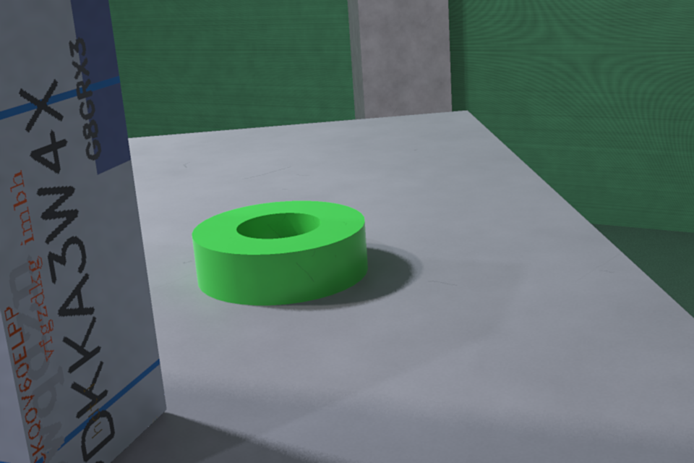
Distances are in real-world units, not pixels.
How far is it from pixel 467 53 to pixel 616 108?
1.568 feet

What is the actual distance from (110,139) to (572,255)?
0.636ft

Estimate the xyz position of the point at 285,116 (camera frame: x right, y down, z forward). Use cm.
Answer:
(-21.4, -39.9, 325.3)

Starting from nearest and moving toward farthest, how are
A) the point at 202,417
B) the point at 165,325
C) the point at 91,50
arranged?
1. the point at 91,50
2. the point at 202,417
3. the point at 165,325

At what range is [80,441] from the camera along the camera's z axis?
0.734ft

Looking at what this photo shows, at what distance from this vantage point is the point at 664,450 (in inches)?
8.88

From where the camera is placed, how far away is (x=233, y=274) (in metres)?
0.330

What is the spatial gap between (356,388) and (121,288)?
0.073m

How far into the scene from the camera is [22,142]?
0.655 ft

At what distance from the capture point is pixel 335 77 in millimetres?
3109

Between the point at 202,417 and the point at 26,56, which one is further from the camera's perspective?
the point at 202,417

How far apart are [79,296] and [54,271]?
0.011 meters

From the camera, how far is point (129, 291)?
0.241 metres

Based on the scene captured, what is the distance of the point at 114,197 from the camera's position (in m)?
0.232

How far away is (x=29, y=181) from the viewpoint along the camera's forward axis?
0.202m

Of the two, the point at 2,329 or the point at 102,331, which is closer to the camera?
the point at 2,329

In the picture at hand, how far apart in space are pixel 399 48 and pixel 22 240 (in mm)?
2525

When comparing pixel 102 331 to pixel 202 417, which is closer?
pixel 102 331

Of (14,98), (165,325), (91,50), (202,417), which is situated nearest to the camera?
(14,98)

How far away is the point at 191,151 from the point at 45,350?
37.4 centimetres

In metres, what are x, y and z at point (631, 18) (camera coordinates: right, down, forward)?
(0.786, -0.588, 2.599)

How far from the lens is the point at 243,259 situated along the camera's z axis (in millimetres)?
326

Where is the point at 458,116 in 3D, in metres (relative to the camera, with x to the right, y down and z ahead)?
(0.074, -0.076, 0.623)
